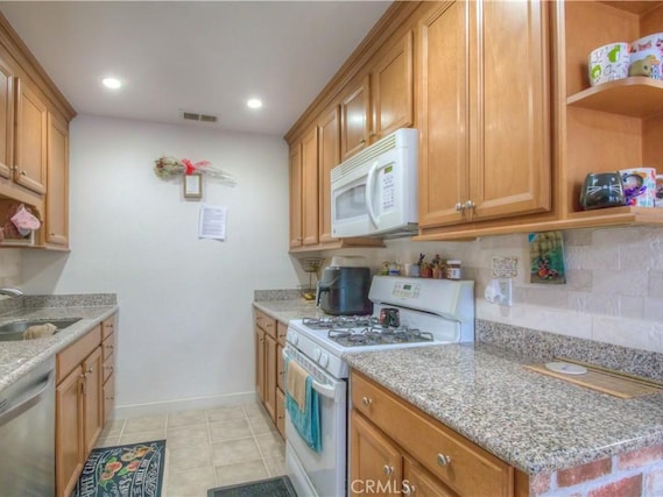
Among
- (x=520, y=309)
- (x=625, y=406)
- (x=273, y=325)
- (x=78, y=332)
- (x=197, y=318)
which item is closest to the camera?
(x=625, y=406)

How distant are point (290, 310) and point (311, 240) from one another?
0.56m

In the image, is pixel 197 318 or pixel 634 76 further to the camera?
pixel 197 318

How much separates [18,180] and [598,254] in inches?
107

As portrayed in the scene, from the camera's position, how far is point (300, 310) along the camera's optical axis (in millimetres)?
2828

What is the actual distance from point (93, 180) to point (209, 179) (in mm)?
889

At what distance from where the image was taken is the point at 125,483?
2146 mm

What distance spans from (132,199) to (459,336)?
9.03 ft

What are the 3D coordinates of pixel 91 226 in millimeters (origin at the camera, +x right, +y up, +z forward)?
(-1924, 178, 3015)

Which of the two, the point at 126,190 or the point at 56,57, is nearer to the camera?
the point at 56,57

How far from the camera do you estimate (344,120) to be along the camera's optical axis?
2.40 metres

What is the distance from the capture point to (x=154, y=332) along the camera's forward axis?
10.3 ft

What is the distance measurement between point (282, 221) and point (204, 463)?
6.65 feet

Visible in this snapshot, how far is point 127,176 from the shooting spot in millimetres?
3111

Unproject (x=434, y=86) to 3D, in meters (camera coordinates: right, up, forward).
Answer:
(0.42, 0.66, 1.56)

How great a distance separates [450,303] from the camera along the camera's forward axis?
1.71 metres

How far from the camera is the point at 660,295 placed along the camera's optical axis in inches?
42.8

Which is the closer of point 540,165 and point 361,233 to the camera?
point 540,165

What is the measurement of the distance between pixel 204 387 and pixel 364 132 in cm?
253

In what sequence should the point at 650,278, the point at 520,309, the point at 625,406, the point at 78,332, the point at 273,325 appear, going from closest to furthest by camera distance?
the point at 625,406 → the point at 650,278 → the point at 520,309 → the point at 78,332 → the point at 273,325

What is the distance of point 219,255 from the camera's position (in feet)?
11.0

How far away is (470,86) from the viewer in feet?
4.48

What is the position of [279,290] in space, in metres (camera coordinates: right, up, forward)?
(-0.49, -0.39, 3.54)
